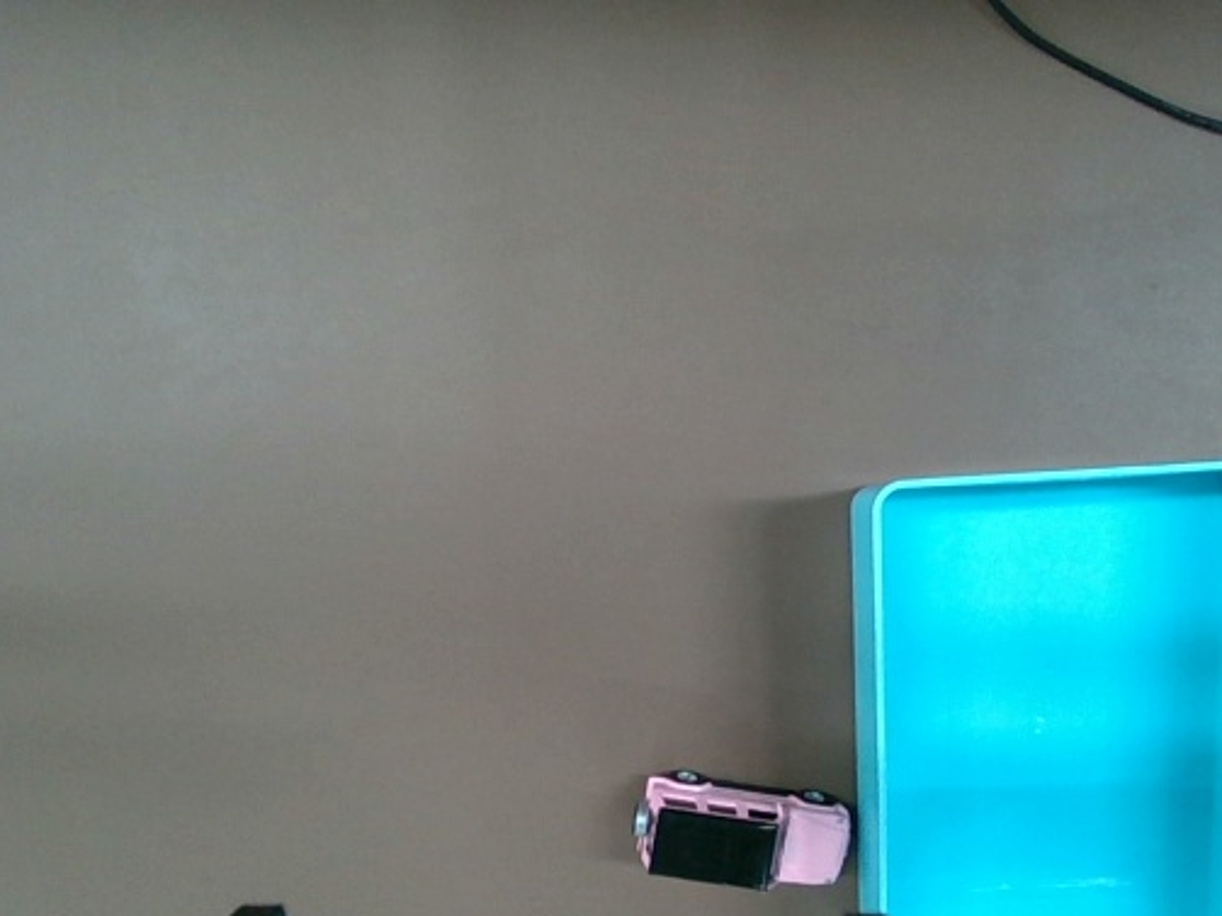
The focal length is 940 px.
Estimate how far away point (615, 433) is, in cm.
54.6
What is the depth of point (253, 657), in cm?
57.0
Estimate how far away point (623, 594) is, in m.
0.562
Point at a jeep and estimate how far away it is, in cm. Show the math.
Pixel: (747, 839)
Endpoints: (636, 818), (850, 851)
Apparent span = sqrt((850 - 636)**2 + (851 - 818)**2) = 217 px
Actual span ~ 13.1 cm
Distance from the camera = focal length * actual span / apparent span = 940 * 13.1 / 217 = 56.7 cm
